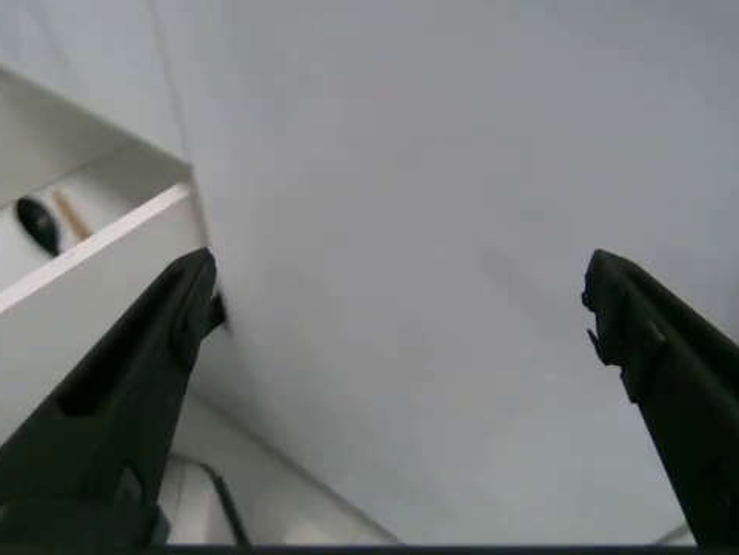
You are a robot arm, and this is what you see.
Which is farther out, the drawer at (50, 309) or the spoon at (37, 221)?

the spoon

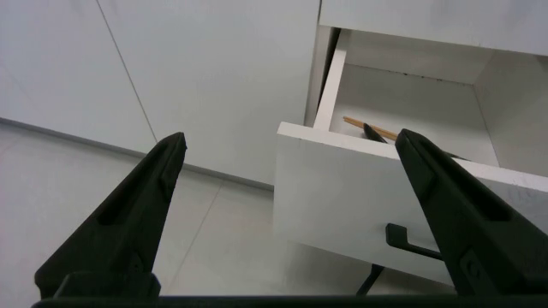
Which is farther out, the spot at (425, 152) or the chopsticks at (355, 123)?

the chopsticks at (355, 123)

